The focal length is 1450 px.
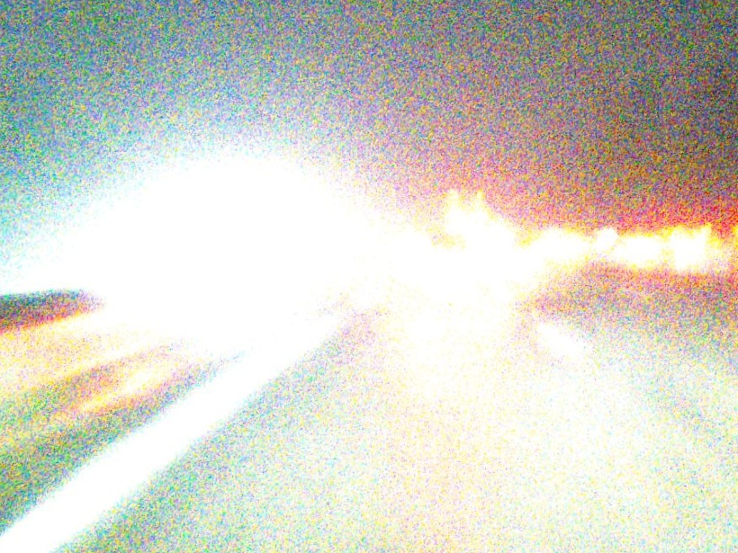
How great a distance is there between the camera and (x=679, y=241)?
259 feet

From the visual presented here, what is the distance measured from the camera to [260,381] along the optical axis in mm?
15937

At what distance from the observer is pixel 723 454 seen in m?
10.2

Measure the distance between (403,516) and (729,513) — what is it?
6.25 ft

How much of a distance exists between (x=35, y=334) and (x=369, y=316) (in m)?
16.8

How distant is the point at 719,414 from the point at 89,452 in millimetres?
5516

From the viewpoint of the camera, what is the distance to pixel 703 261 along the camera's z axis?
3096 inches

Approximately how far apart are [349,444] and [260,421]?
5.05 ft

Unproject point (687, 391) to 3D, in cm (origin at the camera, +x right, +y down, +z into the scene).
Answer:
(316, 109, 1430)

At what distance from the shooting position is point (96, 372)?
14092 millimetres

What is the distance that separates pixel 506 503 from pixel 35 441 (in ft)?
13.9

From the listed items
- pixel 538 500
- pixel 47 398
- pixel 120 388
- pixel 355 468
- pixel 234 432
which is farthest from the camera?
pixel 120 388

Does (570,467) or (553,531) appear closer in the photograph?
(553,531)

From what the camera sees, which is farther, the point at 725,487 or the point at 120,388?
the point at 120,388

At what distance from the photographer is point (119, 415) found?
43.0ft

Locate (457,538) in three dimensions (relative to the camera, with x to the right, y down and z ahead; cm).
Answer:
(46, 130, 758)

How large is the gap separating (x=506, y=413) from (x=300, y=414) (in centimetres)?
180

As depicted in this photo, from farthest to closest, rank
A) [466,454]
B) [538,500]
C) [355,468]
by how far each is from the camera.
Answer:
[466,454] → [355,468] → [538,500]

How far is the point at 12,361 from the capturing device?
38.2 feet

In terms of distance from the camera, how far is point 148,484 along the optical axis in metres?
9.34

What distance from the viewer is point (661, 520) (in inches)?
312

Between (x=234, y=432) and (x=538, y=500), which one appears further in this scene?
(x=234, y=432)

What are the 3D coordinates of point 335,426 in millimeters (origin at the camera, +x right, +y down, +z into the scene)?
(-271, 1159, 11863)
